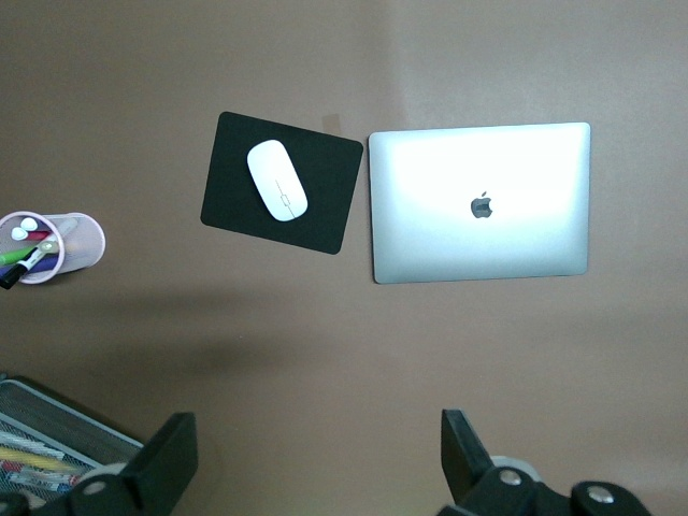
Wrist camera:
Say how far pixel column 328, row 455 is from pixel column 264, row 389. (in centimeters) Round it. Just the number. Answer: 14
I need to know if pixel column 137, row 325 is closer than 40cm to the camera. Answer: No.
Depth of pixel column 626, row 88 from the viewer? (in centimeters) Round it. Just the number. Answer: 56
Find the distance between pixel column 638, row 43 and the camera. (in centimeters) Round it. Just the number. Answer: 55
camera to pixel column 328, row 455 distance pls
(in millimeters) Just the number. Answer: 644
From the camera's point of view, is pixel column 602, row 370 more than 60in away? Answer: No.
